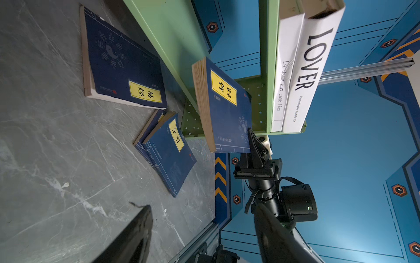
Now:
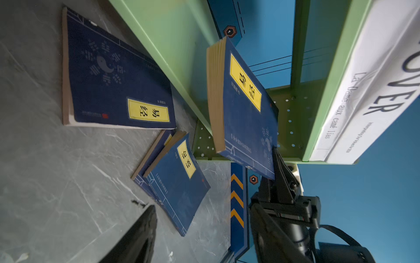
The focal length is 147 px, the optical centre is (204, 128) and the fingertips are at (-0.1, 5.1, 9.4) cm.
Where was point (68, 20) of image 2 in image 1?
[85, 16]
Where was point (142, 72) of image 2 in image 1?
[138, 59]
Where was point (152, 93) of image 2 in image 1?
[147, 77]
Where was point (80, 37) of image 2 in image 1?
[94, 29]
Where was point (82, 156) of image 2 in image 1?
[98, 121]
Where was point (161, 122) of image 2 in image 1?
[155, 102]
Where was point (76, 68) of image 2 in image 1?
[93, 54]
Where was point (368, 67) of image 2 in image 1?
[288, 58]
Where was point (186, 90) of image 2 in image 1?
[179, 76]
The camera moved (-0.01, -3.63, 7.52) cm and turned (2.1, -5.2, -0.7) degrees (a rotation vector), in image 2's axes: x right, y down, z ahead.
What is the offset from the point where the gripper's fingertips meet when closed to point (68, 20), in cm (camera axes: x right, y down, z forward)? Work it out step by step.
Match in image 1: (85, 16)
Lens distortion: small
Corrected for the turn = (85, 16) rotated by (-2.1, 5.2, 0.7) degrees = (109, 30)
Disparity in x = 109 - 68 = 41 px
Pixels from centre = 109 - 204 = -95 px
Depth = (focal length × move right - pixels from centre × move ahead) / disparity = (147 × (-0.01) - (-95) × 7.52) / 41 = (-1.47 - (-714.4)) / 41 = 712.93 / 41 = 17.4 cm
Right of the camera ≈ -16.1 cm
Down from the camera ≈ -12.0 cm
From the fingertips = (right, down, depth) - fingertips = (-16.1, -12.0, 17.4) - (-0.1, 5.1, 9.4) = (-16.0, -17.1, 8.0) cm
Between the fingers? no
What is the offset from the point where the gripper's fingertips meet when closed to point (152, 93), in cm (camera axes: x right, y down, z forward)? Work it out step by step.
Match in image 1: (147, 77)
Lens distortion: small
Corrected for the turn = (147, 77) rotated by (-2.1, 5.2, 0.7) degrees = (163, 84)
Disparity in x = 163 - 152 = 11 px
Pixels from centre = 163 - 204 = -41 px
Depth = (focal length × move right - pixels from centre × move ahead) / disparity = (147 × (-0.01) - (-41) × 7.52) / 11 = (-1.47 - (-308.32)) / 11 = 306.85 / 11 = 27.9 cm
Right of the camera ≈ -9.9 cm
Down from the camera ≈ -6.3 cm
From the fingertips = (right, down, depth) - fingertips = (-9.9, -6.3, 27.9) - (-0.1, 5.1, 9.4) = (-9.8, -11.4, 18.5) cm
Between the fingers? no
